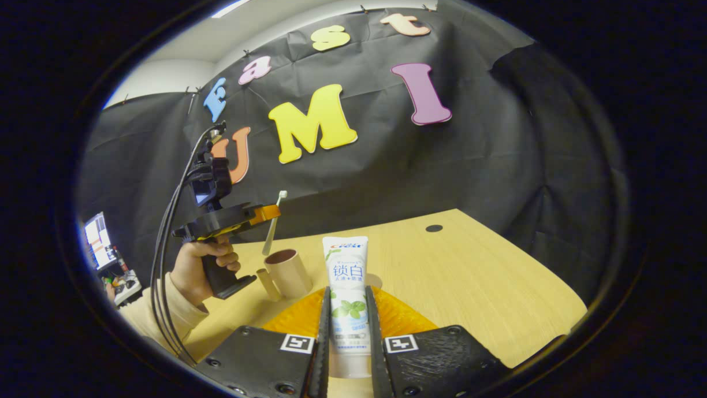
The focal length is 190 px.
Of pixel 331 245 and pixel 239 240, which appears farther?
pixel 239 240

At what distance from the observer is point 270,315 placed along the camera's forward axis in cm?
24.5

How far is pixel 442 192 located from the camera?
1.973ft

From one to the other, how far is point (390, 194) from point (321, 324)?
598 millimetres

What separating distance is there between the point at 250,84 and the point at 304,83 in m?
0.389

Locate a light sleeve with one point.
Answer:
(183, 316)

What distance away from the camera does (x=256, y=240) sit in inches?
31.38

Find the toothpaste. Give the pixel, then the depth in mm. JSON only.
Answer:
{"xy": [346, 294], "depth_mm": 114}

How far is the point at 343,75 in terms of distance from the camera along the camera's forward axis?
24.31 inches

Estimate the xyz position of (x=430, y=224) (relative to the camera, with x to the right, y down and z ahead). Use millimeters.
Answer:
(236, 89, 530)

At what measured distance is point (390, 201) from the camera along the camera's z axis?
0.657 meters

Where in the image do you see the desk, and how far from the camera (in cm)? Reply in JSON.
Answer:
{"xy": [472, 282], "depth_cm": 22.2}

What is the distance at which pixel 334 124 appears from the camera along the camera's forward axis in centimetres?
65.2

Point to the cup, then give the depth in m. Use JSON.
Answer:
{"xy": [287, 274], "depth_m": 0.283}

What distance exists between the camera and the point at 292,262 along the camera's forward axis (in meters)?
0.292

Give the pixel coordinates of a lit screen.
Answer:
[96,240]

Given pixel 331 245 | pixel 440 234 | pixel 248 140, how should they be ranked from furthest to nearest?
pixel 248 140, pixel 440 234, pixel 331 245

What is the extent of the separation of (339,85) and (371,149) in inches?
14.20

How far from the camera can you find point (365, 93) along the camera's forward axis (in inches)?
23.77

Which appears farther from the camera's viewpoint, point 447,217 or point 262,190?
point 262,190

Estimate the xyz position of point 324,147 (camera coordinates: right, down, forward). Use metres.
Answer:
(-0.108, -0.224, 0.671)

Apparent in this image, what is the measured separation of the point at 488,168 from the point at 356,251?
24.33 inches
